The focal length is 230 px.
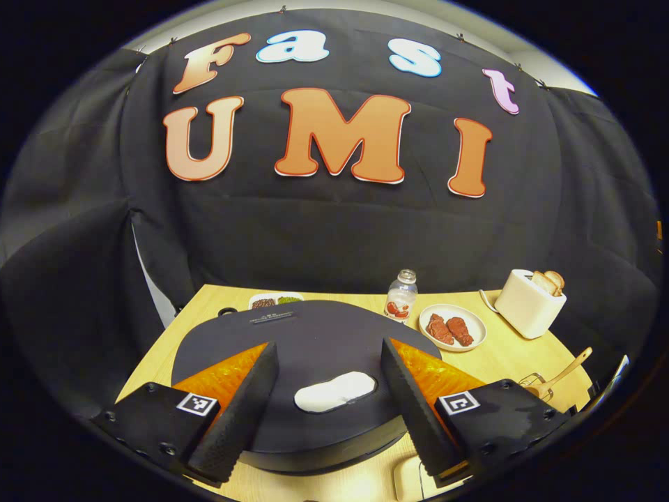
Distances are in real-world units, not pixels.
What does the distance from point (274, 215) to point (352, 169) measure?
27.1cm

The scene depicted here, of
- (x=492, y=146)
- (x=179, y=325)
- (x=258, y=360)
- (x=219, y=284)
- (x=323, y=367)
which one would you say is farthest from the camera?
(x=219, y=284)

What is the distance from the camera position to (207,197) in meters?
0.61

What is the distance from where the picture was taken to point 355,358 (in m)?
0.15

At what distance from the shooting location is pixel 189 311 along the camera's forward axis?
52.6 cm

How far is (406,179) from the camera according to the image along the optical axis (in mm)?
584

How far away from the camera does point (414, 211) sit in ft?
2.05

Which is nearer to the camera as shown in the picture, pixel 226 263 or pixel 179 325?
pixel 179 325

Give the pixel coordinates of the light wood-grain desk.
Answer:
(506, 355)

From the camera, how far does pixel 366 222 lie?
63.9 centimetres

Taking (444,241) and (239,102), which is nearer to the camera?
(239,102)

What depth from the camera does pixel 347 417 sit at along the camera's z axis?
0.318 feet

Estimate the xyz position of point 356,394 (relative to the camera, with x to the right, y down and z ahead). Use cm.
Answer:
(1.5, 10.2, 11.3)

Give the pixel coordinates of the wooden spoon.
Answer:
(566, 369)

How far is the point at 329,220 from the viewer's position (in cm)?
63.8

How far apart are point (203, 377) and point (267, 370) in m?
0.04

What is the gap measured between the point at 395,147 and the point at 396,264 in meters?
0.41

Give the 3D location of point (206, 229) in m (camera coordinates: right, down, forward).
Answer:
(-0.431, -0.083, 0.662)

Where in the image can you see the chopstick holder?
(531,382)

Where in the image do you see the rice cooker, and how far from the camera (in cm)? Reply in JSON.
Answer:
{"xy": [304, 348], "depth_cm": 15.9}

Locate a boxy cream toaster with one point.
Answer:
(529,302)

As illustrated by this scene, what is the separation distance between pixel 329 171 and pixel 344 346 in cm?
52.9

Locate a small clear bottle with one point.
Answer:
(401,295)
